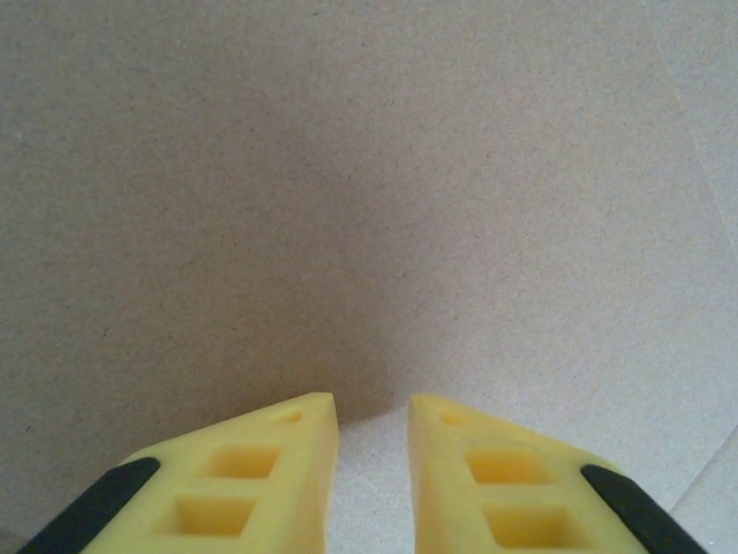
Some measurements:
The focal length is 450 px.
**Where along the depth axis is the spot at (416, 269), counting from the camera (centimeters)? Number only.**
9.6

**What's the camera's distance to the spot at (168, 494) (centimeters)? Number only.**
5.8

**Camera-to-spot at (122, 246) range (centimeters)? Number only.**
7.3

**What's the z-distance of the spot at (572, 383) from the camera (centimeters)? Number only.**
12.3

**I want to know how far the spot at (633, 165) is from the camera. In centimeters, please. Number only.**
11.4

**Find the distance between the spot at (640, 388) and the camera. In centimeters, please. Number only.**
13.6

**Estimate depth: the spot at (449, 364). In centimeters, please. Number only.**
10.5

